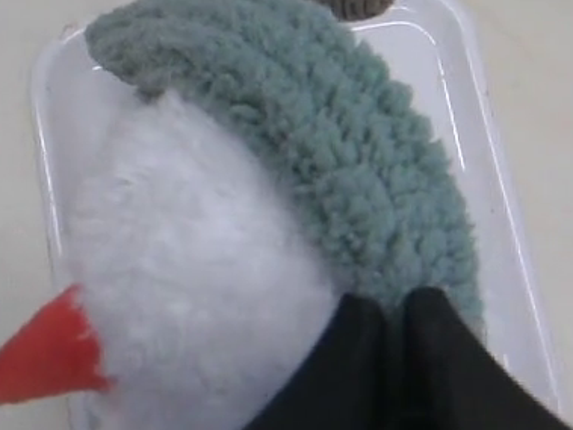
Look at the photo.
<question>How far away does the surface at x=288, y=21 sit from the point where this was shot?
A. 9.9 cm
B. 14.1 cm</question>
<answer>B</answer>
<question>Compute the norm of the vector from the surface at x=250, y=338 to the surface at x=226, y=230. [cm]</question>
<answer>2.0 cm</answer>
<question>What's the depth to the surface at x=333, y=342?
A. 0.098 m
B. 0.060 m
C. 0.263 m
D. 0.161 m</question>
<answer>A</answer>
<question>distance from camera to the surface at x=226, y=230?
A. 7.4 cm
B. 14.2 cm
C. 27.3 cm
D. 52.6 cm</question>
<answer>B</answer>
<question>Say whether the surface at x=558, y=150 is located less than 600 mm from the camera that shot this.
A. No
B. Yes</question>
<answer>B</answer>
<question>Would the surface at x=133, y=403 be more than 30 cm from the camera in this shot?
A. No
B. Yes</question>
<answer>A</answer>
